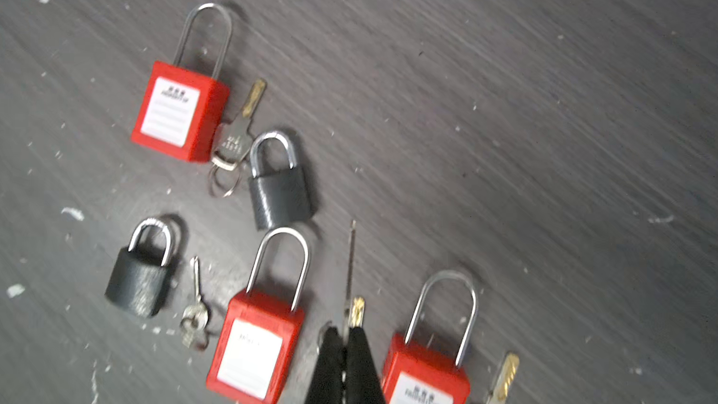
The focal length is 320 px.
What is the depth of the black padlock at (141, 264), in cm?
17.7
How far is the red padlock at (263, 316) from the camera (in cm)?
16.6
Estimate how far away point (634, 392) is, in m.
0.162
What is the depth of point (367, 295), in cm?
18.0
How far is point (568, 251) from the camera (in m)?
0.170
